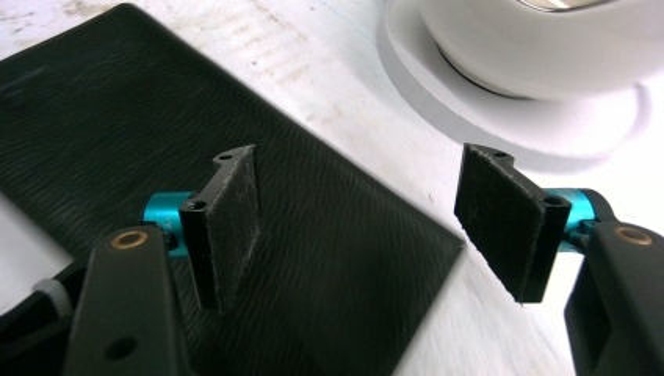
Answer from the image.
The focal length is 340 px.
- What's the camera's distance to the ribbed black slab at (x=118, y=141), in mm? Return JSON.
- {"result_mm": 140}
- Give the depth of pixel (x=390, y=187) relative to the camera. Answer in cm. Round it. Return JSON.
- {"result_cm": 15}
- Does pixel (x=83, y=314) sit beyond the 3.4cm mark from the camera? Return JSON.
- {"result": true}
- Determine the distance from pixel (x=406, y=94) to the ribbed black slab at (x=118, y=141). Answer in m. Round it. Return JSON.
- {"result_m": 0.14}
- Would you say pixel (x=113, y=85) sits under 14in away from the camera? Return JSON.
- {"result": true}
